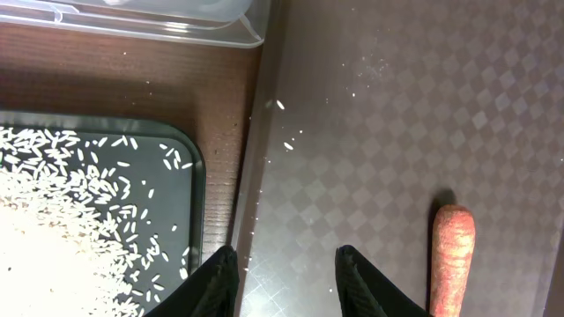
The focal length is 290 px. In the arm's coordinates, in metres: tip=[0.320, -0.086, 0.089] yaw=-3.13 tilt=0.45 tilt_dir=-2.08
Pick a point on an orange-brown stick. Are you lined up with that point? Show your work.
Orange-brown stick: at (453, 224)
Spot straight below the gripper: (248, 200)
Error right in the image ≈ 0.146 m
Error up in the image ≈ -0.021 m
Image right, in the arm's axes = (cos(yaw), sin(yaw)) = (cos(-3.13), sin(-3.13)) = (-1.000, -0.012)
Image up, in the arm's axes = (-sin(yaw), cos(yaw)) = (0.012, -1.000)
Move = error right × image right + error up × image up = 0.146 × (-1.000, -0.012) + (-0.021) × (0.012, -1.000) = (-0.146, 0.019) m
Target = tip + move = (0.320, -0.086) + (-0.146, 0.019) = (0.174, -0.067) m
Distance to move = √((-0.146)² + 0.019²) = 0.147 m
Lined up (within 0.02 m)? 0.147 ≥ 0.02, so no
